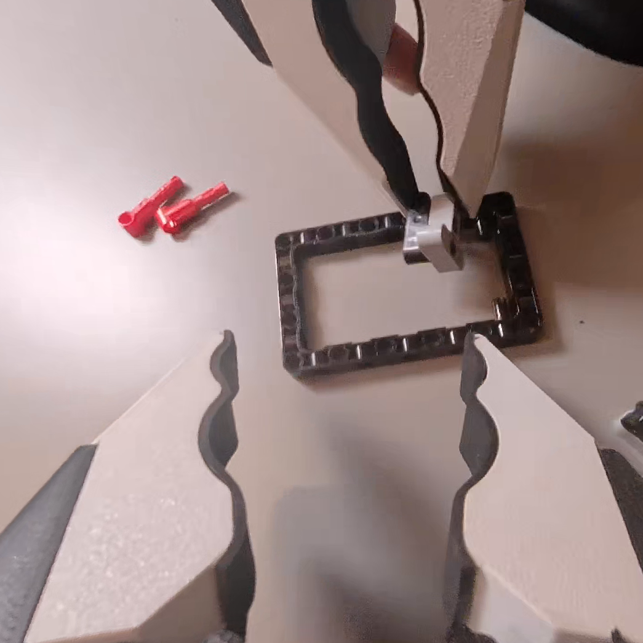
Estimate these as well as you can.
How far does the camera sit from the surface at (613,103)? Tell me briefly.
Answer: Maybe 0.196 m.
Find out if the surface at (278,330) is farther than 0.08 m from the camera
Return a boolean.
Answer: True
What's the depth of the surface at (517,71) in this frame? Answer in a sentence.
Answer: I'd say 0.213 m.
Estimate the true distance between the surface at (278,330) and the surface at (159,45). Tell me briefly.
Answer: Estimated: 0.166 m.
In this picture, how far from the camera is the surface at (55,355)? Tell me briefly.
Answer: Approximately 0.204 m.
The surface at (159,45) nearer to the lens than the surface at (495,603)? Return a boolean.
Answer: False
